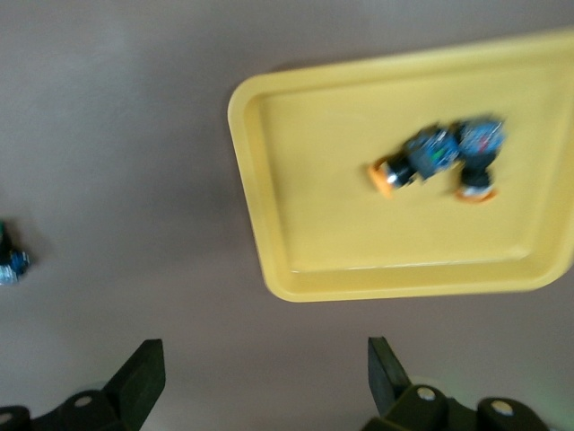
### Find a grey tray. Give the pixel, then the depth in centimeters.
I can't find the grey tray in this picture.

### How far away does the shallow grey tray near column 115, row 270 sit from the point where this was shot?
The camera can't see the shallow grey tray from here.

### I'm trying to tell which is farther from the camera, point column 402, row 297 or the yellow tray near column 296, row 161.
Comparing point column 402, row 297 with the yellow tray near column 296, row 161, the object at greater depth is point column 402, row 297.

